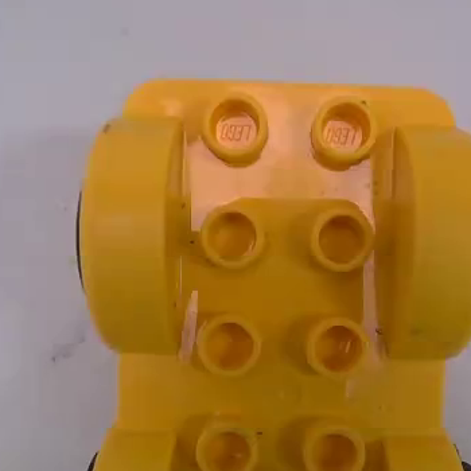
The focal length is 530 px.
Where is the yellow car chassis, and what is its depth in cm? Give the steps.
Position in the image: (283, 407)
Edges: (115, 350), (460, 350)
Size in pixels = 460 − 115 = 345 px
True size ≈ 5.0 cm
Distance = focal length × true size / size in pixels = 530 × 5.0 / 345 = 7.7 cm
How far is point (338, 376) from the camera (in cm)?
7.7
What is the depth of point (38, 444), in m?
0.122
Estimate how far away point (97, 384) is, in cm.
12.1
